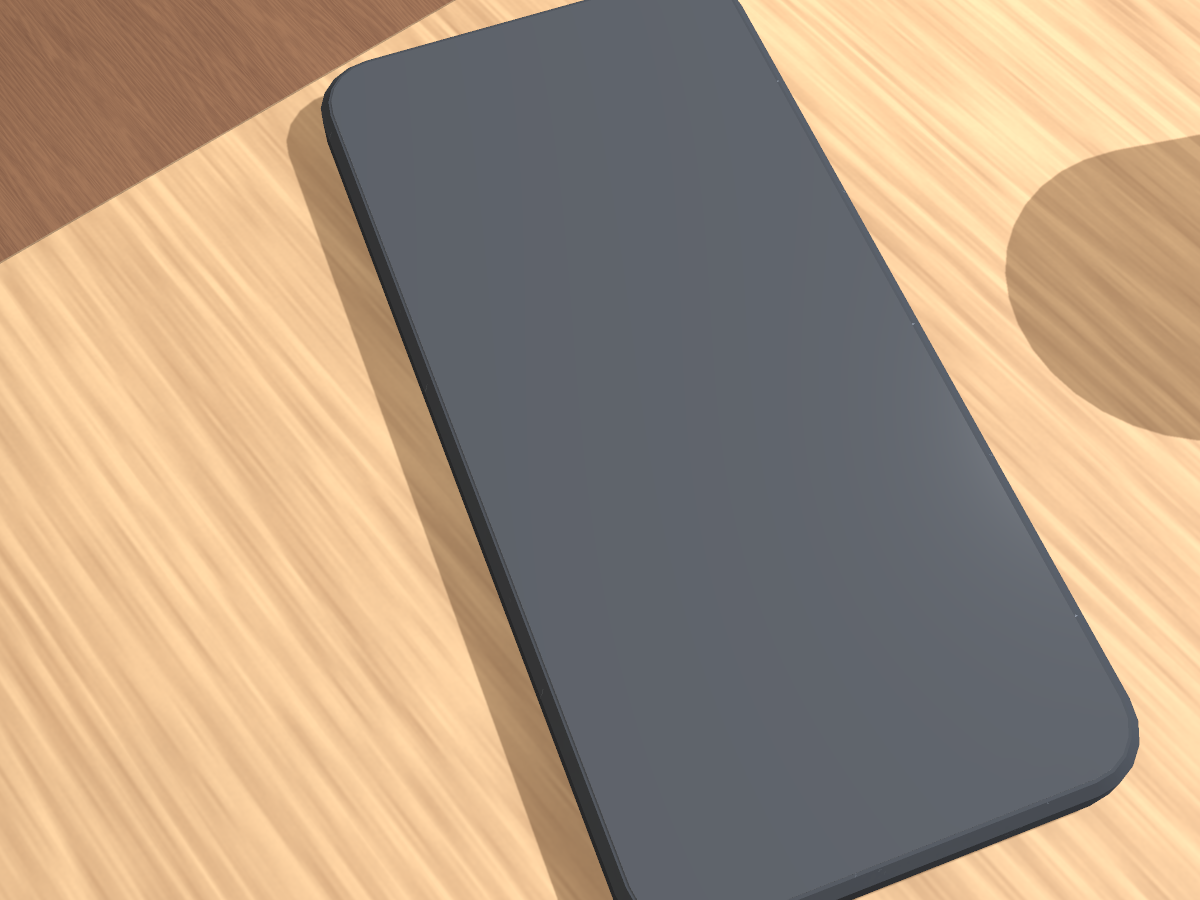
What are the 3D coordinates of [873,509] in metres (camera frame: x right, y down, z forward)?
(0.040, 0.009, 0.232)

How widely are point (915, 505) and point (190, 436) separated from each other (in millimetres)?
111

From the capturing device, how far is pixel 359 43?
1521mm

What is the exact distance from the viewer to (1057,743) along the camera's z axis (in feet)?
0.708

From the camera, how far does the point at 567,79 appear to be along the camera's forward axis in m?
0.270

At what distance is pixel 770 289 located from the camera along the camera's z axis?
0.821ft

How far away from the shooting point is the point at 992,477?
23.5 centimetres

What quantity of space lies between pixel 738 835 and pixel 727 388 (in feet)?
0.223

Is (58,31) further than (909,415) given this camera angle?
Yes

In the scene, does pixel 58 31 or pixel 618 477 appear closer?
pixel 618 477

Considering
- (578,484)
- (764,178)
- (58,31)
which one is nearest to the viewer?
(578,484)

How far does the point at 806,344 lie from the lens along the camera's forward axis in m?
0.246

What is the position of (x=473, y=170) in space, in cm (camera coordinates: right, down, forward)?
(-2.1, -4.6, 26.1)

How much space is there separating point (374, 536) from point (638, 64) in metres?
0.094

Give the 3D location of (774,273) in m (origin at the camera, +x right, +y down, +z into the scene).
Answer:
(0.028, -0.028, 0.252)

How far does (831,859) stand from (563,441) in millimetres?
71

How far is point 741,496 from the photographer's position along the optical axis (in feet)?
0.765

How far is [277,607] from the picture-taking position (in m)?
0.233

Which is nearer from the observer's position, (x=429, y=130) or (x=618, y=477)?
(x=618, y=477)

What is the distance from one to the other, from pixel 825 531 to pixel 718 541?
0.051 ft

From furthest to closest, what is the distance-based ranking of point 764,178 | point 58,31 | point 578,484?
1. point 58,31
2. point 764,178
3. point 578,484

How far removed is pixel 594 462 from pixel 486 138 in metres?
0.063

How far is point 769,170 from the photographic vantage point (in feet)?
0.857
